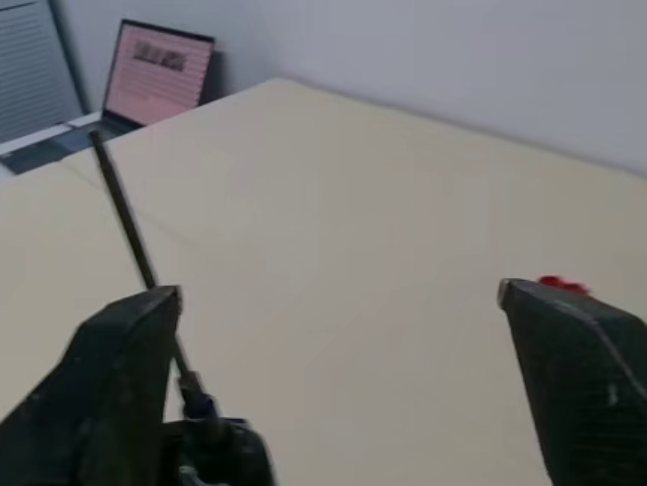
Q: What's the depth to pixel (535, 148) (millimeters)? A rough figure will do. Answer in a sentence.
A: From the viewpoint of this photo, pixel (535, 148) is 689 millimeters away.
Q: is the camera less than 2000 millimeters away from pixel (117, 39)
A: Yep.
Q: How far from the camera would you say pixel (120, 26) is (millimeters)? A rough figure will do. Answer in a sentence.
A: The photo places pixel (120, 26) at a depth of 1080 millimeters.
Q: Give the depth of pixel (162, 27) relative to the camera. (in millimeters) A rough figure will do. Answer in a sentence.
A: Relative to the camera, pixel (162, 27) sits at a depth of 1002 millimeters.
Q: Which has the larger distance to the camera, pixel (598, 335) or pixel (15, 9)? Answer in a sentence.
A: Ranking pixel (598, 335) and pixel (15, 9) by depth, the farther comes out as pixel (15, 9).
